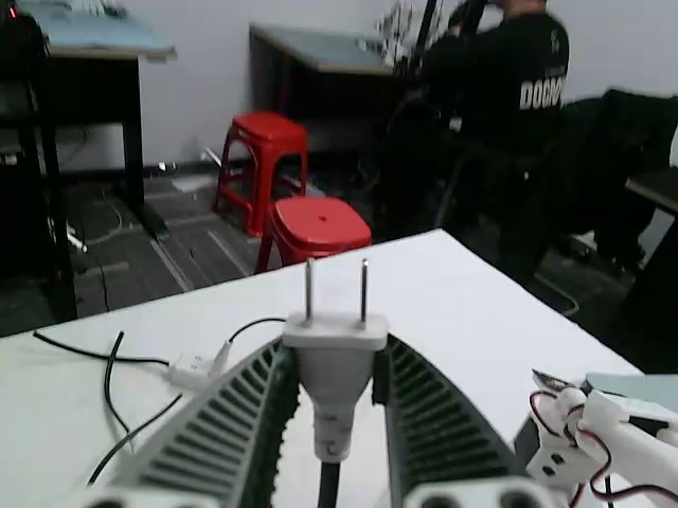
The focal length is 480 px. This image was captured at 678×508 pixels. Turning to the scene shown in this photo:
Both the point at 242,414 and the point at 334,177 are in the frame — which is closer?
the point at 242,414

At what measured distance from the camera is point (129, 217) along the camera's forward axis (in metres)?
2.046

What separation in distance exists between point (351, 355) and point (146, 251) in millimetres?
1899

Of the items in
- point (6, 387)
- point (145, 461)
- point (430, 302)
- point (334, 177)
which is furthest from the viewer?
point (334, 177)

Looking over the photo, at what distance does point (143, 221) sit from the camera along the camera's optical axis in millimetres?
2011

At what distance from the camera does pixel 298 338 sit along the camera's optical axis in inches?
4.58

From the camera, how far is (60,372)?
48.1cm

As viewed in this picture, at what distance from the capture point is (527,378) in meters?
0.530

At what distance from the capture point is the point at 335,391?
123 mm

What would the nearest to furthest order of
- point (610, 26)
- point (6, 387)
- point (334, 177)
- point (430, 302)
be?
point (6, 387), point (430, 302), point (610, 26), point (334, 177)

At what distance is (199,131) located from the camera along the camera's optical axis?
7.427 feet

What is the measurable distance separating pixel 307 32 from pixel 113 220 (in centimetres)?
122.6

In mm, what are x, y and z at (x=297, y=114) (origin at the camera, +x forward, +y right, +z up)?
(2355, -208, 698)

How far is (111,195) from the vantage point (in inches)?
85.66

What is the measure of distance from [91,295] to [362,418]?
141.3 centimetres

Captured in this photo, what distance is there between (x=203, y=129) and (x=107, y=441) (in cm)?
205.1

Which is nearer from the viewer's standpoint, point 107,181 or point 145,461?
point 145,461

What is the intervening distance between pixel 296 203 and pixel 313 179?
36.61 inches

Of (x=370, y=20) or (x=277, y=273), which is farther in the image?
(x=370, y=20)

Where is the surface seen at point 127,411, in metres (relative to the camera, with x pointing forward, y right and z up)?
(0.448, -0.197, -0.144)

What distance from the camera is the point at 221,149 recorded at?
2.360 m

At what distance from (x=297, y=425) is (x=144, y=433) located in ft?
0.448

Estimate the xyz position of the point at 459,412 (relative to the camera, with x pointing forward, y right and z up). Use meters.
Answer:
(0.095, 0.024, -0.031)
